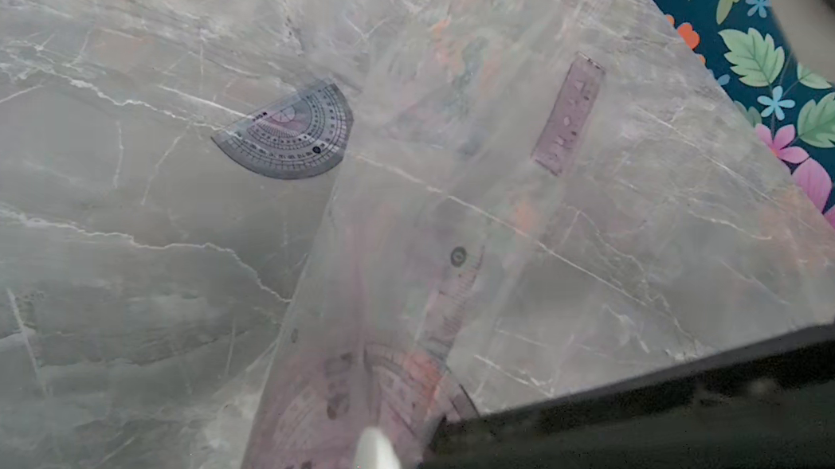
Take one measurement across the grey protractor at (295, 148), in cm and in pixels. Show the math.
True span ≈ 5.4 cm
Edge pixels: (272, 104), (310, 176)
Span in the image = √((310 - 272)² + (176 - 104)²) = 81 px
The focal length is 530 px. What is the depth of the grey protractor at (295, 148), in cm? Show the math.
Distance from the camera = focal length × true span / span in the image = 530 × 5.4 / 81 = 35.3 cm
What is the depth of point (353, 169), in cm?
34.5
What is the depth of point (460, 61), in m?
0.440
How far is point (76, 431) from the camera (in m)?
0.224
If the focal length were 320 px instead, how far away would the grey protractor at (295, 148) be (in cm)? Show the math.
Distance from the camera = focal length × true span / span in the image = 320 × 5.4 / 81 = 21.3 cm
